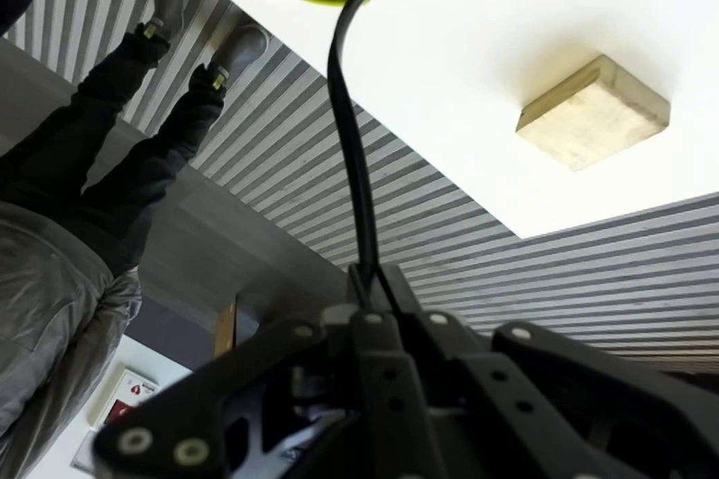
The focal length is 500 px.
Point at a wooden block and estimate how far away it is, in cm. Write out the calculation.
Location: (600, 112)
Opposite edges: (566, 79), (616, 152)
Size in the image = sqrt((616 - 566)**2 + (152 - 79)**2) = 88 px
Real size ~ 7.0 cm
Distance from the camera = focal length * real size / size in the image = 500 * 7.0 / 88 = 39.8 cm
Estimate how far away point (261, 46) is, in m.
1.566
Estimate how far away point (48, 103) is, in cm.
247.2
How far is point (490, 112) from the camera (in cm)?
43.6
